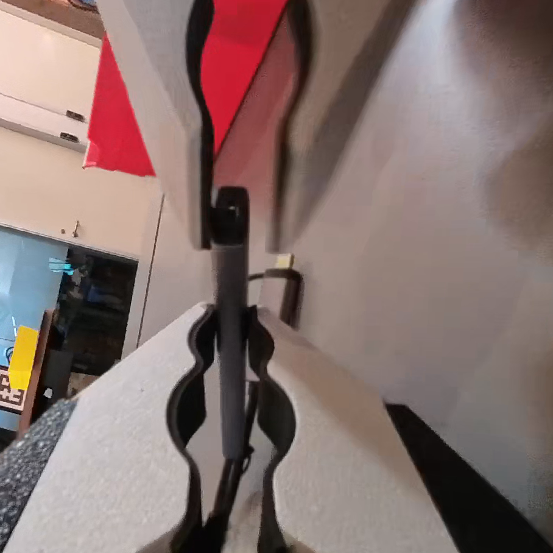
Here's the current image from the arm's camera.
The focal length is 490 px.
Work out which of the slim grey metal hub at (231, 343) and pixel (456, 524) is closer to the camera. pixel (456, 524)
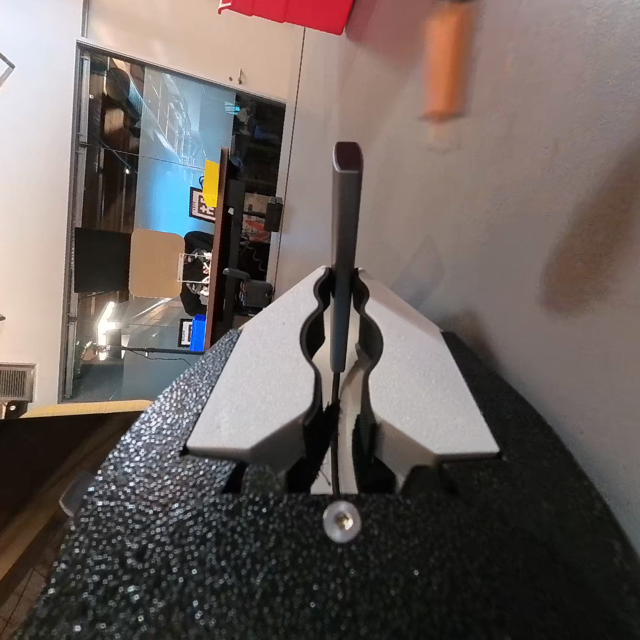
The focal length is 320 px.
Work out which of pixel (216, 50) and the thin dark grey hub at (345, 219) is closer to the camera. thin dark grey hub at (345, 219)
